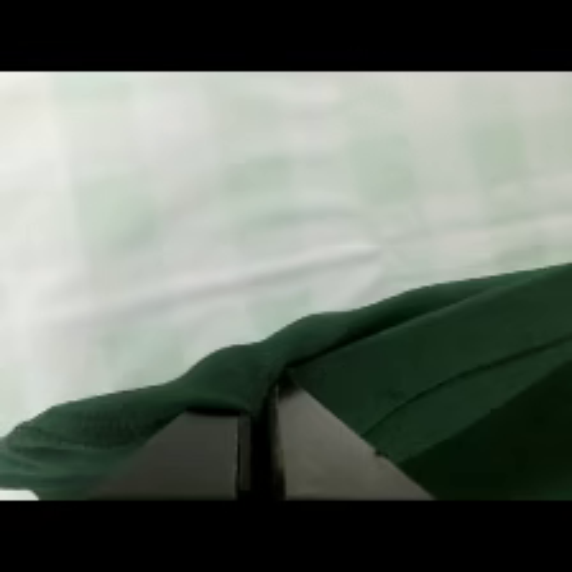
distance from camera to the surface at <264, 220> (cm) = 34.2
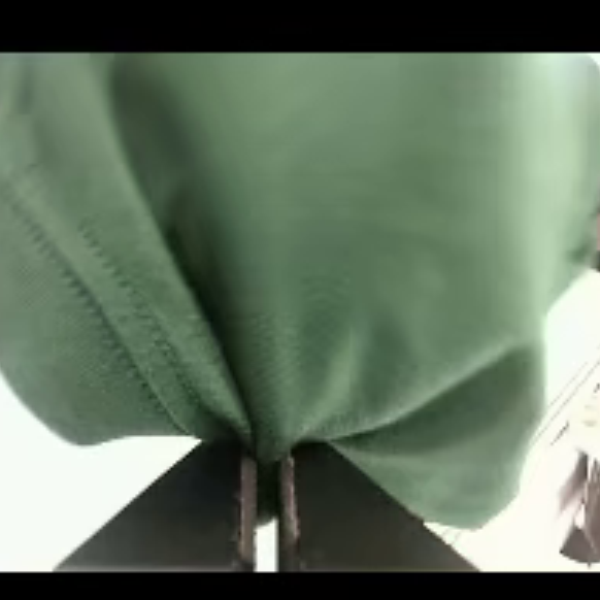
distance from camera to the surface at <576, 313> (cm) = 52.8
